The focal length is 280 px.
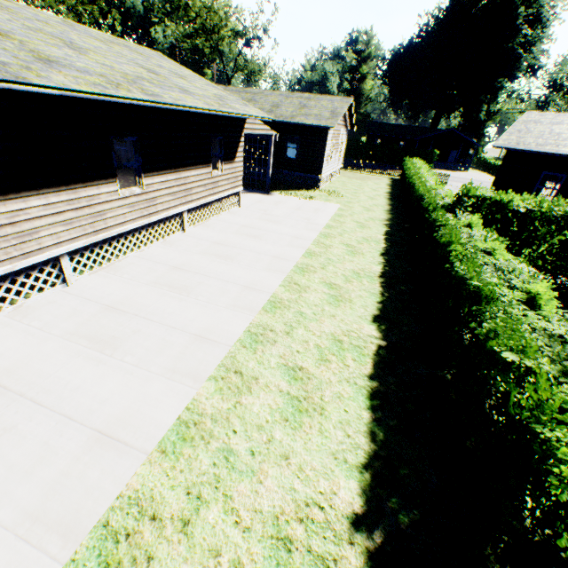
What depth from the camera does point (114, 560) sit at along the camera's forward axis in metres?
3.12

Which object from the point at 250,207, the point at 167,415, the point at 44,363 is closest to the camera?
the point at 167,415

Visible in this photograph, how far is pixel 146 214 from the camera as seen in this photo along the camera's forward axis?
9.48 meters

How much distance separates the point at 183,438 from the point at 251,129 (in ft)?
48.9

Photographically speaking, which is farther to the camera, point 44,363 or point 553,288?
point 553,288

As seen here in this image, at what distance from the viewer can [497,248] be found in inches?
286

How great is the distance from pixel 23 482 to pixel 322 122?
72.1 ft

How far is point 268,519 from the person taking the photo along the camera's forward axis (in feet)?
11.8

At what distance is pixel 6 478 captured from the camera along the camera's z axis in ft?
12.0

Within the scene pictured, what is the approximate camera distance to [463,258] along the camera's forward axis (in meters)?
7.01

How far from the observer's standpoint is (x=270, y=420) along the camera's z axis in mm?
4789

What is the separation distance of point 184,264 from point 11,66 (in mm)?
5604

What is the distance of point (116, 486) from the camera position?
12.2 ft

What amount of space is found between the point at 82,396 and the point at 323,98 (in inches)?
1038

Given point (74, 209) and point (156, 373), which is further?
point (74, 209)

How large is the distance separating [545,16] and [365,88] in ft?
104

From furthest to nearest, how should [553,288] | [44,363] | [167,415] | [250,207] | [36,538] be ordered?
[250,207]
[553,288]
[44,363]
[167,415]
[36,538]

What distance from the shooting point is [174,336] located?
248 inches

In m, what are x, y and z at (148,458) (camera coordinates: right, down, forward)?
(-1.94, 2.50, 4.07)

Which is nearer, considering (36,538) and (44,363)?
(36,538)

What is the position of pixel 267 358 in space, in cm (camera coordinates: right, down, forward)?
(-35, 159, 602)

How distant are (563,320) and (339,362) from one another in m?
3.75

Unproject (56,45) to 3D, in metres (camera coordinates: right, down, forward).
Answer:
(-5.66, -5.93, 7.06)
